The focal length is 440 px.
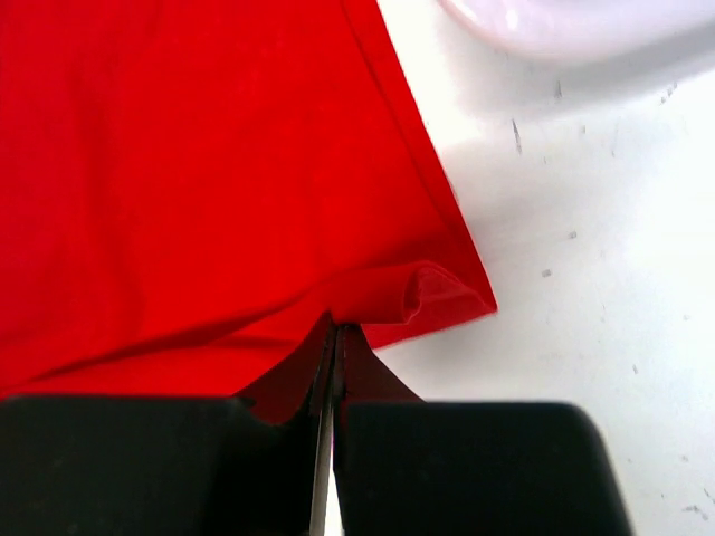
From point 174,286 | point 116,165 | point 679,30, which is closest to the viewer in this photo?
point 679,30

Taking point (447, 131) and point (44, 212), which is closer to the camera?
point (447, 131)

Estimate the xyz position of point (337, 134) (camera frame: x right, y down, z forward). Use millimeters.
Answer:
(-9, -66, 207)

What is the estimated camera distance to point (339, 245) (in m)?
0.225

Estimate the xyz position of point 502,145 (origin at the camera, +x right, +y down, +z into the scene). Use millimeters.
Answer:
(67, -60, 202)

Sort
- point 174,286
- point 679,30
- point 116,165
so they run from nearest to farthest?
1. point 679,30
2. point 116,165
3. point 174,286

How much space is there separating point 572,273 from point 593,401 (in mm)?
78

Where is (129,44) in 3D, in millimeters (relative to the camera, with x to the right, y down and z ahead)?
(-107, -108, 203)

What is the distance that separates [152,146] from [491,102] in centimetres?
16.5

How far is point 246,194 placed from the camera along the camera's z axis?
0.223m

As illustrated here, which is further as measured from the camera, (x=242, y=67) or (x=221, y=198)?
(x=221, y=198)

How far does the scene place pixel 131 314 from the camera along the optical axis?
252mm

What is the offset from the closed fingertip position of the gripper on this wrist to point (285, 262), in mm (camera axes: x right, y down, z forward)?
(-32, -23, 83)

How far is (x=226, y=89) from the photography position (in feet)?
0.670

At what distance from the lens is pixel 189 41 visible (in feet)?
0.652

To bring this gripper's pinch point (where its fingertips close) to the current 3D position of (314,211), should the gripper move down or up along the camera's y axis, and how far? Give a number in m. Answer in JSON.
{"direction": "up", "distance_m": 0.048}

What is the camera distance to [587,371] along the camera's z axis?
0.768ft

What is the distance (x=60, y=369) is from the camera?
27.2cm

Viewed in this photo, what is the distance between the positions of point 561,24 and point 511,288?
0.121m

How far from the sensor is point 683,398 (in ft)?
0.763

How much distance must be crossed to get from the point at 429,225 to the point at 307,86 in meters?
0.087

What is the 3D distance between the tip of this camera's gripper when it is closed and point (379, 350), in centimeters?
10.0

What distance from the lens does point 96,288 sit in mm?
250

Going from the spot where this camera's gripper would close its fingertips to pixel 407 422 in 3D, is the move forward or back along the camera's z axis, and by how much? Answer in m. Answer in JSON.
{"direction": "back", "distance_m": 0.117}

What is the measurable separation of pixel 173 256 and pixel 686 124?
10.10 inches

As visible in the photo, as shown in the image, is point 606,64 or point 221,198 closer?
point 606,64

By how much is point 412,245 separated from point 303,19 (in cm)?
11.4
